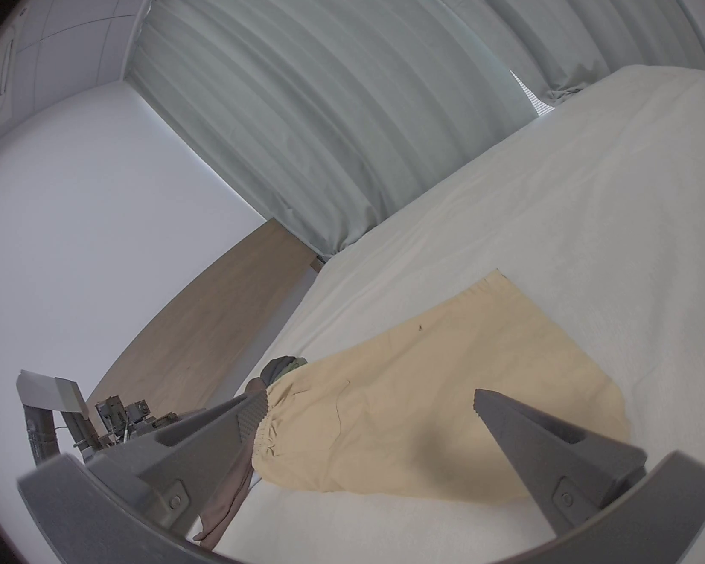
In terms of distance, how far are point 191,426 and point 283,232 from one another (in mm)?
1437

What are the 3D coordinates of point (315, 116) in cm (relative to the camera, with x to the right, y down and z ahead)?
(-19.8, -81.9, 94.1)

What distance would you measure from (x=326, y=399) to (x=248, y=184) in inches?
54.72

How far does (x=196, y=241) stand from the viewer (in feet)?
3.491

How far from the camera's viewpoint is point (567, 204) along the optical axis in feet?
0.764

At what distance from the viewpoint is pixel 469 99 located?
675 millimetres

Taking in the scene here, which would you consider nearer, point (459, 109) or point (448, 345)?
point (448, 345)

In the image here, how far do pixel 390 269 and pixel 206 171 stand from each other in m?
1.483

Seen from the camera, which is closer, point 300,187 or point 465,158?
point 465,158

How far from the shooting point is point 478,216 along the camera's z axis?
429mm

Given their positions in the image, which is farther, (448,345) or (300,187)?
(300,187)

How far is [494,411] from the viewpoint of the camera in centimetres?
6.9

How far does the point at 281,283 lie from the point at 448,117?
1166mm

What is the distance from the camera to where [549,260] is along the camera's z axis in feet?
0.693

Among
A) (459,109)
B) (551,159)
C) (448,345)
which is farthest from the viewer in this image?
(459,109)

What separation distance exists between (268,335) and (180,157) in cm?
133.7

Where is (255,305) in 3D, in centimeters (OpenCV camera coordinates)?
(-49.1, 11.9, 107.9)

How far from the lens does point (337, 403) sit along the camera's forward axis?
0.894 ft

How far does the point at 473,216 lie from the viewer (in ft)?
1.466

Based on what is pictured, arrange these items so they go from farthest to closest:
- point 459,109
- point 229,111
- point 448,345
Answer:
point 229,111
point 459,109
point 448,345

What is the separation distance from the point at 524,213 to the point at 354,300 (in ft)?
1.494

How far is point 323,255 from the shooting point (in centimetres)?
144.7

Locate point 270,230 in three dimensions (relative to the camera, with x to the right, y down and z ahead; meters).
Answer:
(-0.516, -0.319, 1.334)
